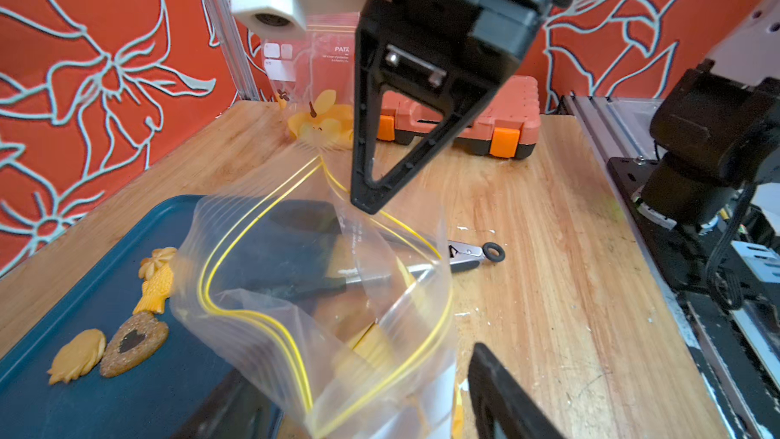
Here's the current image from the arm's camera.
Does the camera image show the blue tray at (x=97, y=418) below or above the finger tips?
The blue tray at (x=97, y=418) appears below the finger tips in the camera image.
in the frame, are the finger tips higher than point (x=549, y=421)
Yes.
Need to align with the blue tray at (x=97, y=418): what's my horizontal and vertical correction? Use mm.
Roughly 215 millimeters to the left and 160 millimeters down.
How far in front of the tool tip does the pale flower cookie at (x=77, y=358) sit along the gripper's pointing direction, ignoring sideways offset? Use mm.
97 millimeters more.
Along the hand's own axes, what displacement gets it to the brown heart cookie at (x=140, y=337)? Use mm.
The TCP reaches the brown heart cookie at (x=140, y=337) after a tool-frame translation of 210 millimeters to the left, 137 millimeters down and 115 millimeters forward.
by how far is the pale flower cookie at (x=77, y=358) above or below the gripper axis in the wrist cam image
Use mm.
140 millimeters down in the wrist view.
